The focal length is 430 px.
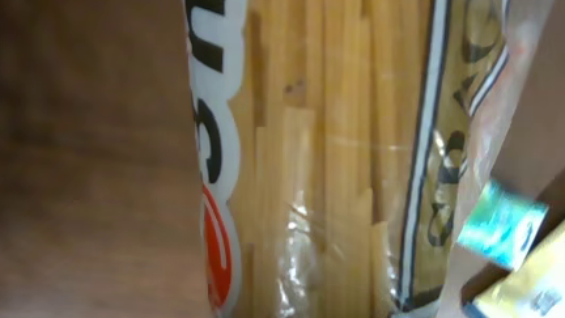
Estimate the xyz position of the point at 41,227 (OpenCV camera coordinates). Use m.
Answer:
(-0.154, 0.044, 0.287)

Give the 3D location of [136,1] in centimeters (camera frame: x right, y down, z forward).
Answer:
(-9.5, -10.3, 29.7)

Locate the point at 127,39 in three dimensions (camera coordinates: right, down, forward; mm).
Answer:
(-101, -78, 296)

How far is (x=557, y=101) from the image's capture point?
0.343 meters

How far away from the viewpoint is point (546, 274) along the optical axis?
31.8 cm

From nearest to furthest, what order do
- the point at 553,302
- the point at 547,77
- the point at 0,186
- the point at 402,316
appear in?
the point at 402,316
the point at 0,186
the point at 553,302
the point at 547,77

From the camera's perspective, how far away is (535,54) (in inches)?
13.39

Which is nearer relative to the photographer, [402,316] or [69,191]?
[402,316]

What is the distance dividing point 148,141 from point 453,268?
250 millimetres

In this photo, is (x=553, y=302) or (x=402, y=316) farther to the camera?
(x=553, y=302)

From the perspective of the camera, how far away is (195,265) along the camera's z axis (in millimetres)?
300

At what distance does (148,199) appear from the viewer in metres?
0.296

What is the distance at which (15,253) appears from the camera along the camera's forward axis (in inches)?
11.20

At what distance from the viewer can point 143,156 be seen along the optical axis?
0.296m

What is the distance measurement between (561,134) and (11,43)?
415 mm

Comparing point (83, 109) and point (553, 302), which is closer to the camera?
point (83, 109)

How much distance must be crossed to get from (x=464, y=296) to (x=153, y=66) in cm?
29.4

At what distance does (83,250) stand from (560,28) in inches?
16.09

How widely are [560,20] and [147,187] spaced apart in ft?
1.172

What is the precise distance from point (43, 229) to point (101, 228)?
3.4 centimetres

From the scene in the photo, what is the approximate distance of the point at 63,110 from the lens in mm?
290

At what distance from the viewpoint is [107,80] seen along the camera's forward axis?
0.294m

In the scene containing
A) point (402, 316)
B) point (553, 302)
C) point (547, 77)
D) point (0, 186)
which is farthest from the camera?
point (547, 77)
